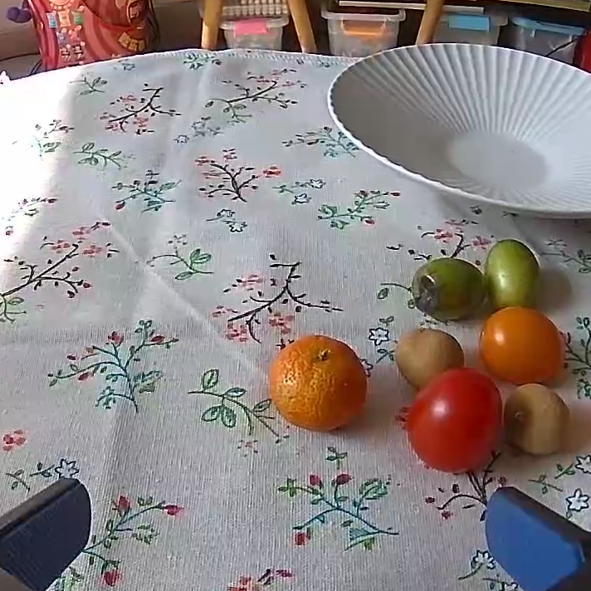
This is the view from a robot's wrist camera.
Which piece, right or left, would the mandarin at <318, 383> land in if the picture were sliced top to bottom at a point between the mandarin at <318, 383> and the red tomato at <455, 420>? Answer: left
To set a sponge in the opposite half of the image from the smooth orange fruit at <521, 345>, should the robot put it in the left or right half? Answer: left
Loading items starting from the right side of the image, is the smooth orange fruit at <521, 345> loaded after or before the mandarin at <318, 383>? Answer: before
